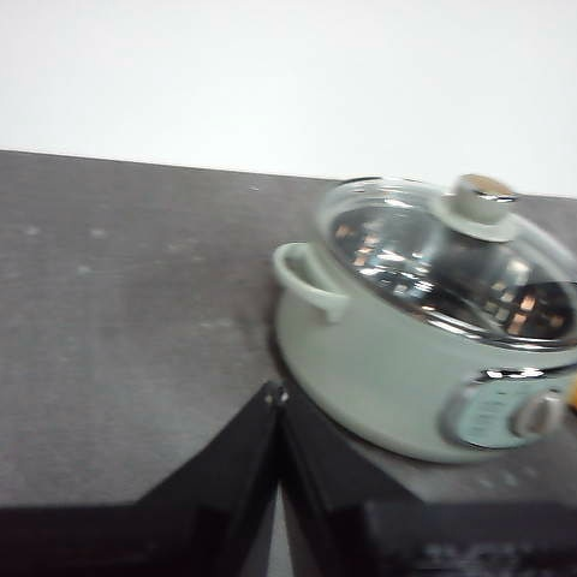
Query: What depth would a depth sensor at the camera report for the pot at (438, 321) in m?
Result: Roughly 0.349 meters.
Query: Relative to my gripper, is the pot at (438, 321) on the left or the right?
Result: The answer is right.
